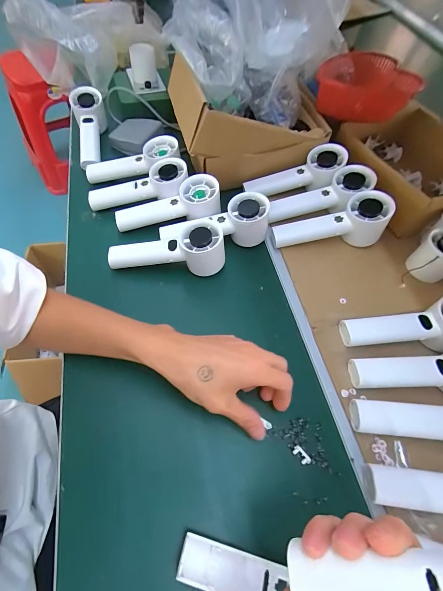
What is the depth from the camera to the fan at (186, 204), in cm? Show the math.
Edge pixels: (115, 212), (219, 192)
True span parallel to the image plane: about 15.9 cm
Span in pixels = sqrt((219 - 115)^2 + (212 - 192)^2) = 106 px
Focal length: about 290 px
Distance from the camera = focal length * true span / span in pixels = 290 * 15.9 / 106 = 43.5 cm
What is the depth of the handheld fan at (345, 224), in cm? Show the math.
Edge pixels: (276, 248), (394, 202)
True span parallel to the image plane: about 18.4 cm
Span in pixels = sqrt((394 - 276)^2 + (248 - 202)^2) = 127 px
Distance from the camera = focal length * true span / span in pixels = 290 * 18.4 / 127 = 42.0 cm
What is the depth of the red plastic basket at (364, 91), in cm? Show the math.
Edge pixels: (317, 86), (424, 86)
True span parallel to the image plane: about 17.1 cm
Span in pixels = 424 - 317 = 107 px
Distance from the camera = focal length * true span / span in pixels = 290 * 17.1 / 107 = 46.3 cm
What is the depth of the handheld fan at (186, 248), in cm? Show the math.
Edge pixels: (109, 248), (224, 247)
True span parallel to the image plane: about 16.1 cm
Span in pixels = sqrt((224 - 109)^2 + (248 - 247)^2) = 115 px
Distance from the camera = focal length * true span / span in pixels = 290 * 16.1 / 115 = 40.6 cm
